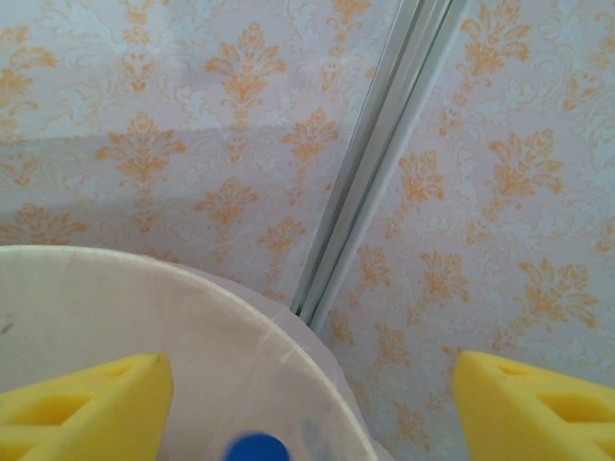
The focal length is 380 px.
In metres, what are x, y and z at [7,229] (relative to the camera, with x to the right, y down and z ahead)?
(-0.202, 0.001, 0.247)

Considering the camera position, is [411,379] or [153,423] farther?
[411,379]

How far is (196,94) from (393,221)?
0.730ft

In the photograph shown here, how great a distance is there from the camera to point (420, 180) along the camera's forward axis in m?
0.344

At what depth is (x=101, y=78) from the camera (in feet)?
0.711

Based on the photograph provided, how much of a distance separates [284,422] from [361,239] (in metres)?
0.271

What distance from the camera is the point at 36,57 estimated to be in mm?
194

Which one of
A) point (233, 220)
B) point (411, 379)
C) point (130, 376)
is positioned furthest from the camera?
point (411, 379)

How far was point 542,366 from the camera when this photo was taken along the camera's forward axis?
11.15 inches

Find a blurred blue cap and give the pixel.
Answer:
[258,449]

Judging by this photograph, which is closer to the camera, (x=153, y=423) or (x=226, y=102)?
(x=153, y=423)

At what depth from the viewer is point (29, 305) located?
18.2cm

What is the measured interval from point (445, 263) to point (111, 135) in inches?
11.23

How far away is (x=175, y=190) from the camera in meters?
0.300

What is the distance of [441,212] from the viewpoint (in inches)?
13.07

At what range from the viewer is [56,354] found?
0.669ft

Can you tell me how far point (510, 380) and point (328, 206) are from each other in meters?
0.347

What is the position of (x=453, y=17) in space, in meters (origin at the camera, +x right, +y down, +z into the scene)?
(0.106, -0.157, 0.279)
